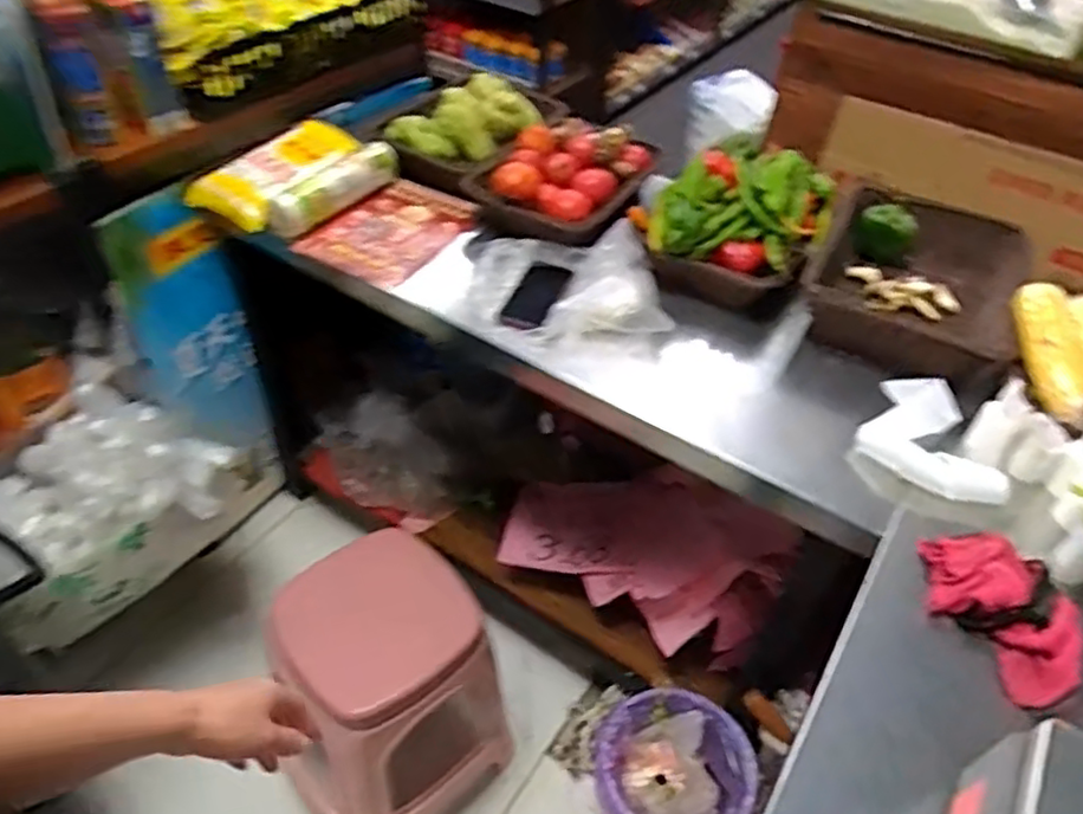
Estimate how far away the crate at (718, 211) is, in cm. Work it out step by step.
Opposite edges: (658, 276), (820, 171)
True span ≈ 30.5 cm
Apparent span = sqrt((820 - 658)^2 + (276 - 171)^2) = 193 px
Focal length ≈ 770 px
Depth = focal length * true span / apparent span = 770 * 30.5 / 193 = 121.7 cm
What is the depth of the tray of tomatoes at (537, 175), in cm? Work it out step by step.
Opposite edges: (463, 179), (645, 177)
True span ≈ 31.3 cm
Apparent span = sqrt((645 - 463)^2 + (179 - 177)^2) = 182 px
Depth = focal length * true span / apparent span = 770 * 31.3 / 182 = 132.4 cm
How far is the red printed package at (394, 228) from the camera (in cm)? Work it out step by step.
Opposite edges: (291, 249), (475, 208)
True span ≈ 31.6 cm
Apparent span = sqrt((475 - 291)^2 + (249 - 208)^2) = 189 px
Depth = focal length * true span / apparent span = 770 * 31.6 / 189 = 128.7 cm
